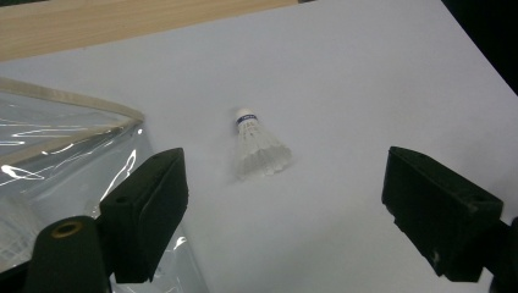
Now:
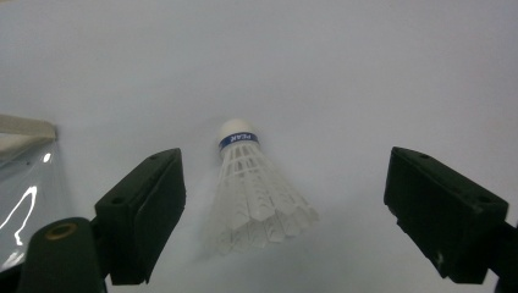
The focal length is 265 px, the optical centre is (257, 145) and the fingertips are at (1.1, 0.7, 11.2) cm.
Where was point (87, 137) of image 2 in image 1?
[160, 120]
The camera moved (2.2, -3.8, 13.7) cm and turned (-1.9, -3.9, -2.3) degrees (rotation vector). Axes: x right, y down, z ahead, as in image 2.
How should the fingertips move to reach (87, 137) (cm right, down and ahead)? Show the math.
In image 1: (160, 120)
Lens distortion: small
With the camera's turn undone = (160, 120) rotated by (1.9, 3.9, 2.3) degrees = (181, 108)
Disparity in x = 181 - 87 = 94 px
Pixels from centre = 181 - 257 = -76 px
Depth = (focal length · move right - pixels from centre · move ahead) / disparity = (265 · 2.2 - (-76) · 13.7) / 94 = (583 - (-1041.2)) / 94 = 1624.2 / 94 = 17.3 cm
Right of the camera ≈ -11.3 cm
Down from the camera ≈ -0.6 cm
From the fingertips = (right, down, depth) - fingertips = (-11.3, -0.6, 17.3) - (1.1, 0.7, 11.2) = (-12.4, -1.3, 6.1) cm
Between the fingers? no
